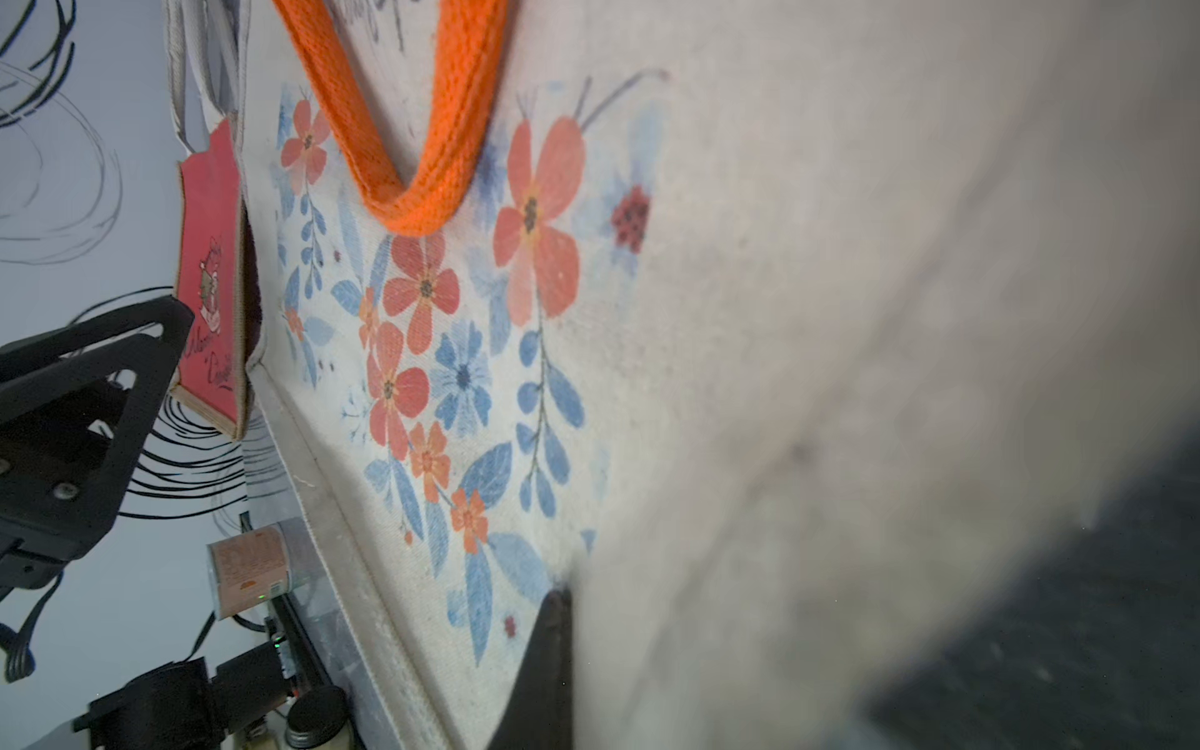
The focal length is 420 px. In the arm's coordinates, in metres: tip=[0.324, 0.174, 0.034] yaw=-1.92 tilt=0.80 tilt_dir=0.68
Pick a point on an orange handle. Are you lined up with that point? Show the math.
Orange handle: at (414, 212)
Where the gripper would land if lowered vertically: (602, 604)
Error right in the picture ≈ -0.054 m
Error up in the picture ≈ 0.089 m
Picture right, in the arm's axes = (cos(yaw), sin(yaw)) = (cos(-1.92), sin(-1.92)) = (-0.342, -0.940)
Picture up, in the arm's axes = (-sin(yaw), cos(yaw)) = (0.940, -0.342)
Move = error right · picture right + error up · picture up = -0.054 · (-0.342, -0.940) + 0.089 · (0.940, -0.342) = (0.102, 0.020) m
Goal = tip + move = (0.324, 0.174) + (0.102, 0.020) = (0.426, 0.194) m
Distance to move = √(0.102² + 0.020²) = 0.104 m
Lined up (within 0.02 m)? 0.104 ≥ 0.02, so no
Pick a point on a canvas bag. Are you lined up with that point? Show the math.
Canvas bag: at (910, 183)
Where the gripper would land if lowered vertically: (602, 604)
Error right in the picture ≈ 0.055 m
Error up in the picture ≈ 0.074 m
Picture right, in the arm's axes = (cos(yaw), sin(yaw)) = (cos(-1.92), sin(-1.92)) = (-0.342, -0.940)
Picture up, in the arm's axes = (-sin(yaw), cos(yaw)) = (0.940, -0.342)
Move = error right · picture right + error up · picture up = 0.055 · (-0.342, -0.940) + 0.074 · (0.940, -0.342) = (0.051, -0.077) m
Goal = tip + move = (0.324, 0.174) + (0.051, -0.077) = (0.375, 0.097) m
Distance to move = √(0.051² + (-0.077)²) = 0.092 m
Lined up (within 0.02 m)? 0.092 ≥ 0.02, so no
